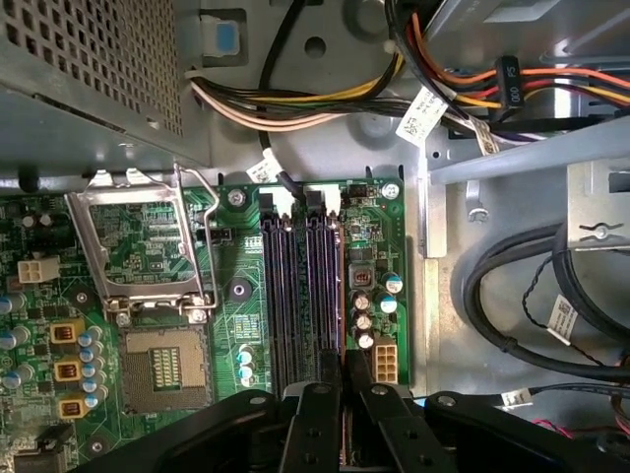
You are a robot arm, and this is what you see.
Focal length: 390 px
From the look of it, the motherboard @ column 236, row 316 is 7.3 inches from the camera.
The point at column 239, row 290 lies at roughly 7.3 inches from the camera.
The actual distance between the motherboard @ column 236, row 316 and the point at column 186, row 193 is close to 2.4 inches.
The point at column 390, row 205 is at a depth of 7.3 inches.
Going straight from the point at column 424, row 319 to the point at column 239, row 290 covers 3.8 inches.
Taking depth into account, the point at column 322, row 276 and the point at column 132, row 290 are 3.4 inches apart.
The point at column 346, row 274 has a depth from the camera of 7.1 inches.
